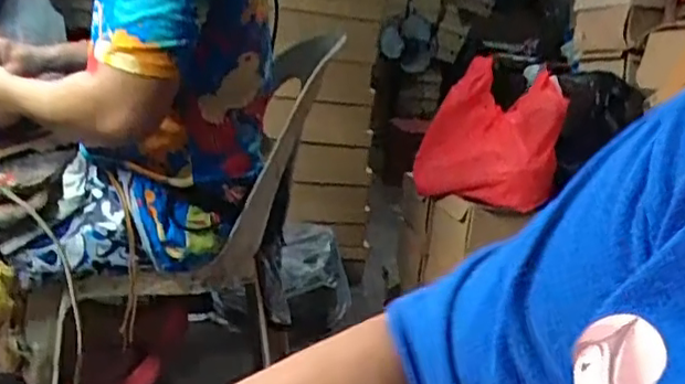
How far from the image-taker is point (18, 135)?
101.3 centimetres

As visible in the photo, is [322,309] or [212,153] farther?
[322,309]

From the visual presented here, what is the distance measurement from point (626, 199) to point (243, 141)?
0.82m

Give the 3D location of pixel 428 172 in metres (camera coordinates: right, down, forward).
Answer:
(0.143, -0.032, 1.116)

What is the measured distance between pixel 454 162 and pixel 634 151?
0.90 m

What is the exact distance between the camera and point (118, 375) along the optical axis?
1.17 m

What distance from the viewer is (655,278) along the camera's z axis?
0.19 meters

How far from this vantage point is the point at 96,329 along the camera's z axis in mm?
1125

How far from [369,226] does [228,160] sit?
1.13 meters

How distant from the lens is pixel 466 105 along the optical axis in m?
1.13

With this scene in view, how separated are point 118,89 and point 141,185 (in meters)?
0.14

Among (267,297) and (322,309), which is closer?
(267,297)

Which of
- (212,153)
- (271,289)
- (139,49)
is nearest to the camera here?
(139,49)

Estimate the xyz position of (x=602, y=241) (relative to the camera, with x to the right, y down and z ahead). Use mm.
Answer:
(89, 17, 228)

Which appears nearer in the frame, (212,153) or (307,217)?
(212,153)

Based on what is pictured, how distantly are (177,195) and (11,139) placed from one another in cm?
30.2

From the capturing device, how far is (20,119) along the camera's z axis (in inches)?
38.46

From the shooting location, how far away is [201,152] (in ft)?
3.31

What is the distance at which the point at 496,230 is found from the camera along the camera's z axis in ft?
3.68

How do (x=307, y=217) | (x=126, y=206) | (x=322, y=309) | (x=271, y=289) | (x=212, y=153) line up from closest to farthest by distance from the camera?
(x=126, y=206), (x=212, y=153), (x=271, y=289), (x=322, y=309), (x=307, y=217)

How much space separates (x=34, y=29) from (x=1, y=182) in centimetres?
105.1

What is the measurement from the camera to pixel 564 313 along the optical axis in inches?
9.27

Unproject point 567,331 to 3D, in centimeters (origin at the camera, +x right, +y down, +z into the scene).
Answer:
(7.8, 4.9, 23.3)
